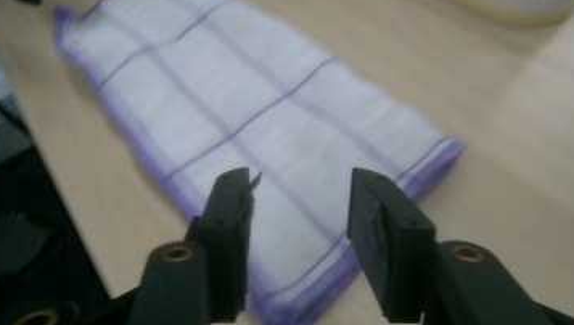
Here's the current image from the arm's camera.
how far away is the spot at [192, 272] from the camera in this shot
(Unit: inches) Around 2.4 inches
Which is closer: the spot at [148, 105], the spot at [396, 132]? The spot at [396, 132]
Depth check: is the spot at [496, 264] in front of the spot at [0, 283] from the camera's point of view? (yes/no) Yes
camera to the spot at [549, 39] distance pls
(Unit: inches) Around 9.1 inches
